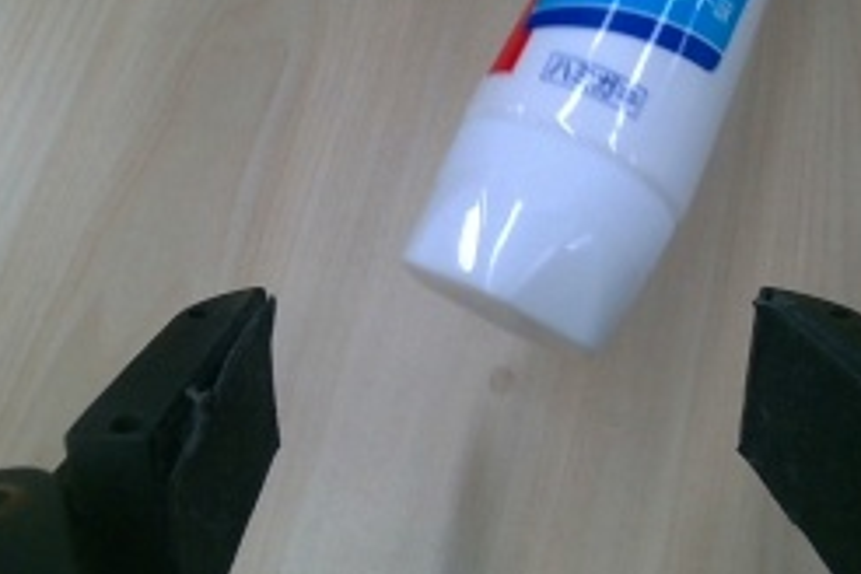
Ignore everything else; how wide is the white cap @ (547,239)?
a: 0.022 m
b: 0.034 m

b: 0.034 m

